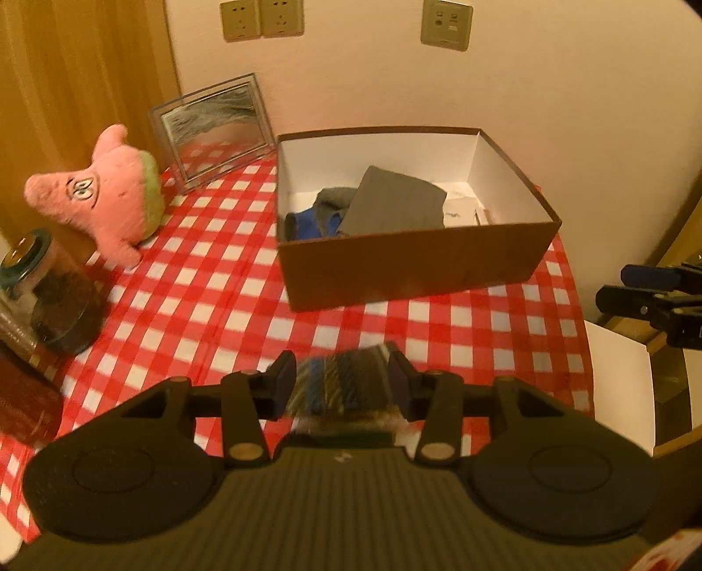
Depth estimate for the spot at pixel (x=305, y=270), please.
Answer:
approximately 33.4 cm
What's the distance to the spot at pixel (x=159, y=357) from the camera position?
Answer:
approximately 35.2 cm
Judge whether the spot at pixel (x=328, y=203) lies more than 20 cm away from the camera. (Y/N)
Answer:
Y
